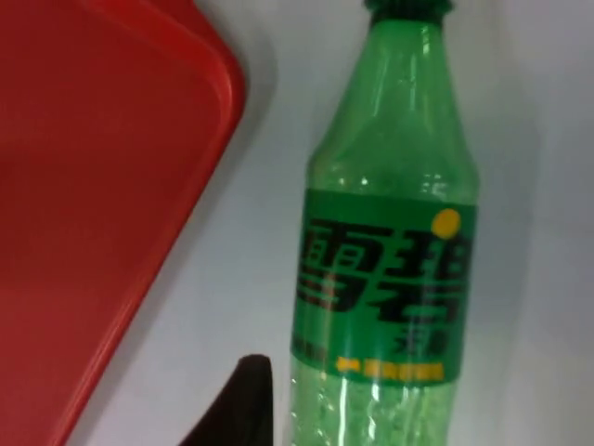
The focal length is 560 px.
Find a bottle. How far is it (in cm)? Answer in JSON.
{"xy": [393, 194], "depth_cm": 17.8}
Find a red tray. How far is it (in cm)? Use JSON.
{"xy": [122, 90], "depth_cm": 25.2}
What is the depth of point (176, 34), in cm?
22.8
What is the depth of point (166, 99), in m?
0.25
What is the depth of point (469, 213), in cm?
18.4
